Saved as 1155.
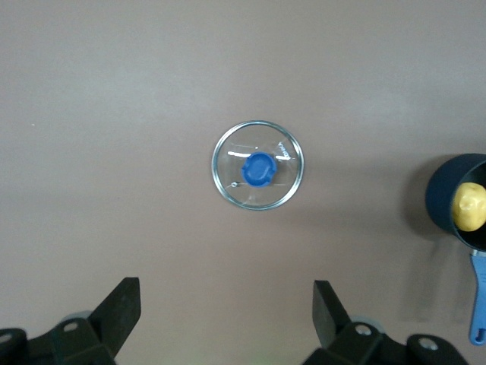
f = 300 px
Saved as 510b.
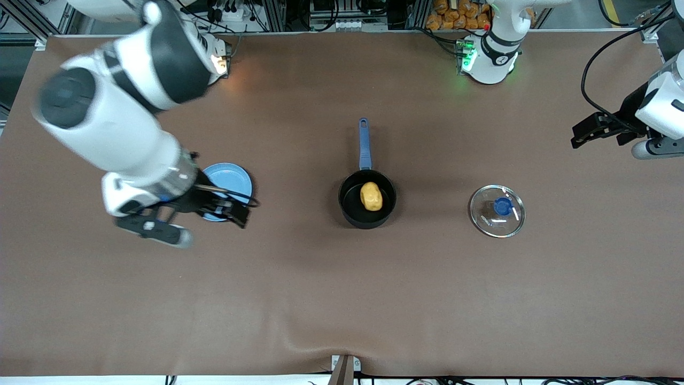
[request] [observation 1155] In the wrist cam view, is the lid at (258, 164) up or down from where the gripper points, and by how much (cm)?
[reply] 6.8 cm up
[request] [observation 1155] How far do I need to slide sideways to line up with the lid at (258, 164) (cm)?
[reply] 3.2 cm to the right
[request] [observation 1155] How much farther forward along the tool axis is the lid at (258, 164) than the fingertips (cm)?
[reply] 35.1 cm
